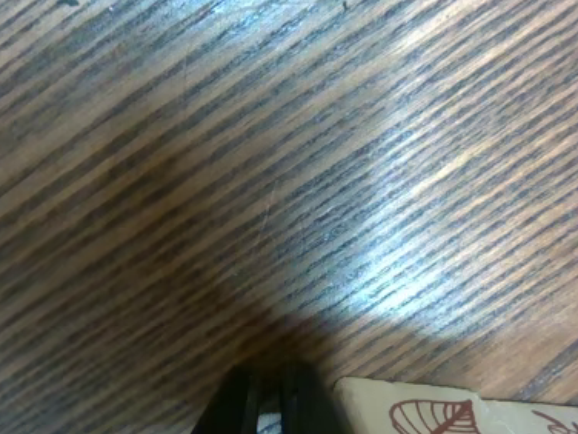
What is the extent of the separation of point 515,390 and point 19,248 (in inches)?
3.97

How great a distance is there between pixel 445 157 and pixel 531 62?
2.2 cm

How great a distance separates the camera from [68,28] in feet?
0.25

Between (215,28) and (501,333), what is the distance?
7.9 cm

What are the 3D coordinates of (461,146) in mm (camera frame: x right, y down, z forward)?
(31, -13, 91)

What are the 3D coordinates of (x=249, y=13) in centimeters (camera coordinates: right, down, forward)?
(-0.6, -3.3, 8.0)

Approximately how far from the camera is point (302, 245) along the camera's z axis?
0.300ft

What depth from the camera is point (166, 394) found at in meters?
0.10

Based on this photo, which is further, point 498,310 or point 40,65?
point 498,310

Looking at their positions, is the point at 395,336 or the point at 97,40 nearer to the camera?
the point at 97,40

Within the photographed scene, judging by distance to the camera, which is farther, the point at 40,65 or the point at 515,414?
the point at 515,414

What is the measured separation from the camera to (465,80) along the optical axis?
8.8 centimetres

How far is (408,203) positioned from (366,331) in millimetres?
26

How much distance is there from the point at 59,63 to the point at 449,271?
7.8 cm

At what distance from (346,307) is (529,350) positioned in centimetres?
4.0

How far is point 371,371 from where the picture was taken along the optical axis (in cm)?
10.0

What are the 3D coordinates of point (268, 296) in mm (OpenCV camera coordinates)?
(-4, 15, 93)

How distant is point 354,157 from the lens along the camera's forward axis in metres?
0.09

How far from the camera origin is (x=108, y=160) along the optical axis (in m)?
0.08

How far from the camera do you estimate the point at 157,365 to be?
9.3 centimetres

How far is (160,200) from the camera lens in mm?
86
